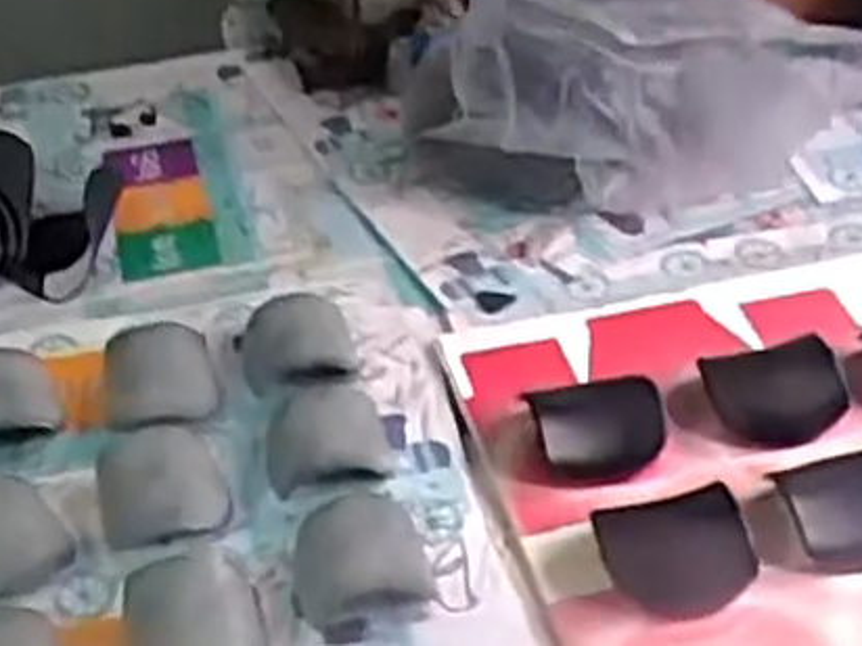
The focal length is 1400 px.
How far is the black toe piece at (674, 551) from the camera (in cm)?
89.3
